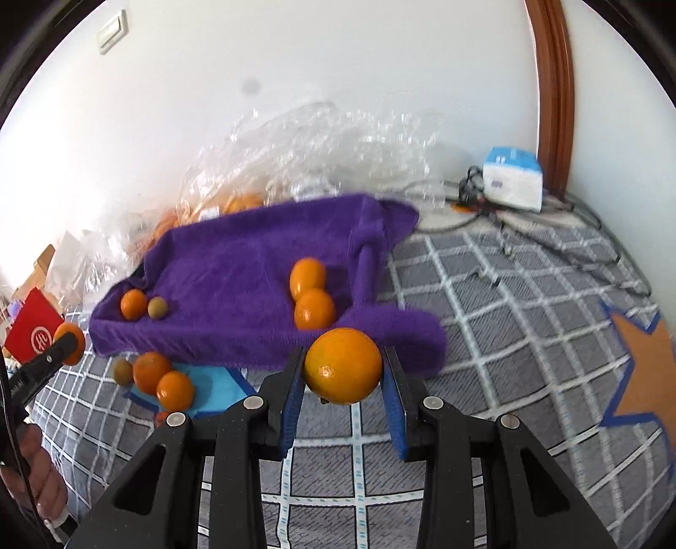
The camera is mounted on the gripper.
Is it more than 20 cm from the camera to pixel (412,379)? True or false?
false
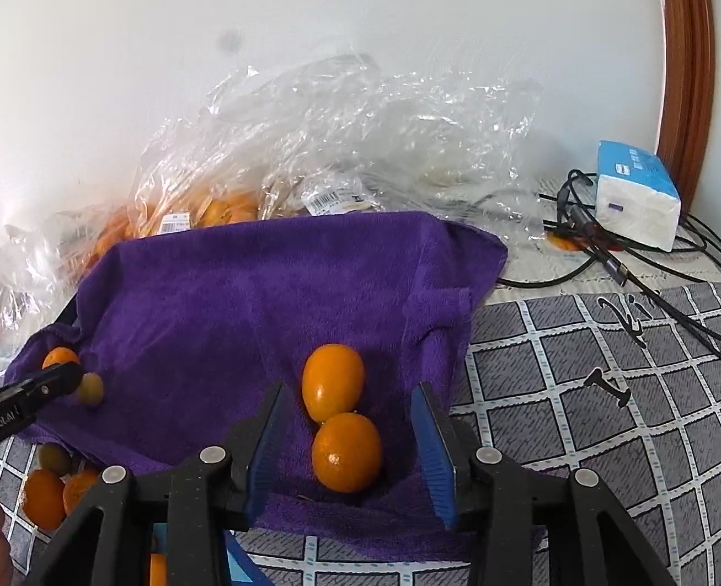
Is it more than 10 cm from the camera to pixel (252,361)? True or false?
true
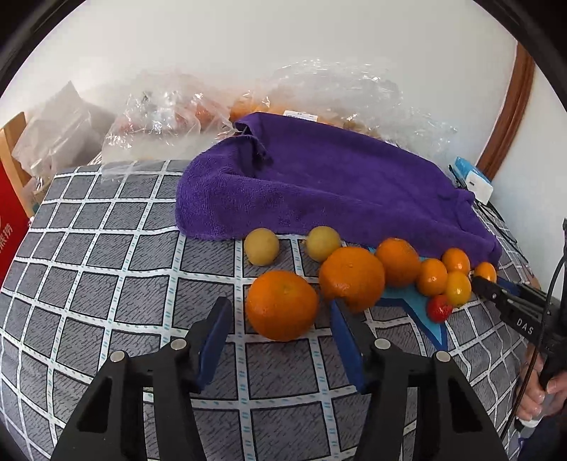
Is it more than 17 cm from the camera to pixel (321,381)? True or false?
false
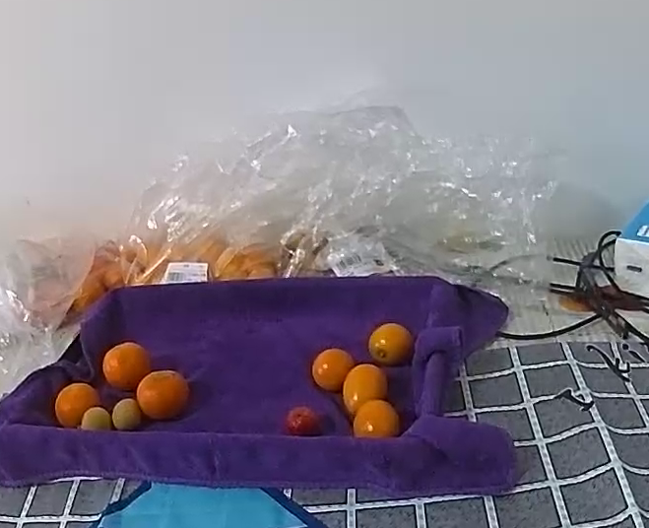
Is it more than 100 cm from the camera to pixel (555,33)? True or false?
false
